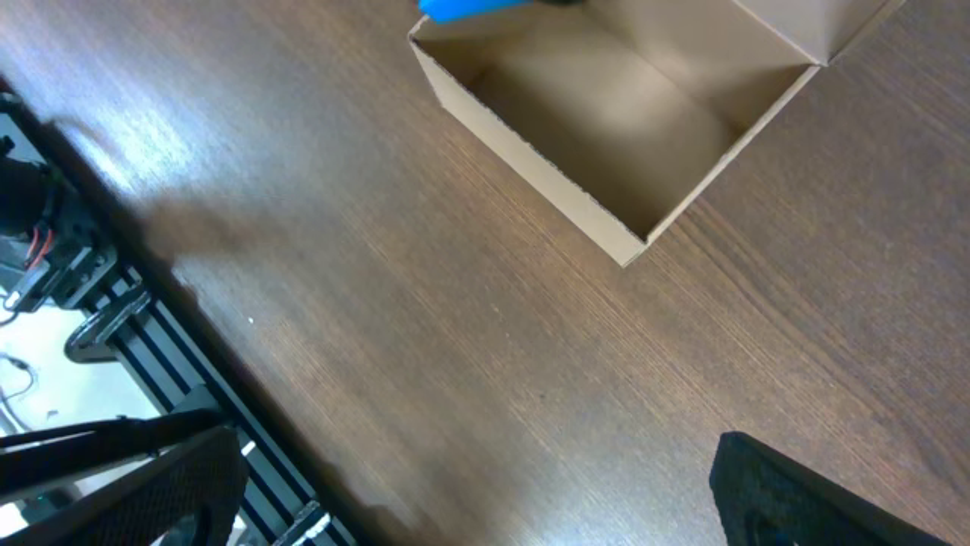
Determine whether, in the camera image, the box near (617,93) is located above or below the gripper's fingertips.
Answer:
Above
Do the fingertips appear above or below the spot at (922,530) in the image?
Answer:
Above
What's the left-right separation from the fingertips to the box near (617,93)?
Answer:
4 in to the right
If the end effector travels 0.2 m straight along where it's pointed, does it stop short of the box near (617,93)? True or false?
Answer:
True
